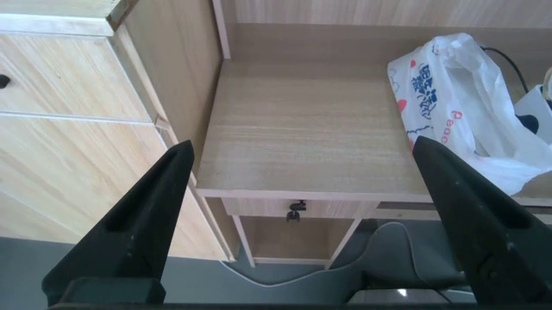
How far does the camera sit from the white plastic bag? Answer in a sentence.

Relative to the camera, the white plastic bag sits at a depth of 16.7 inches.

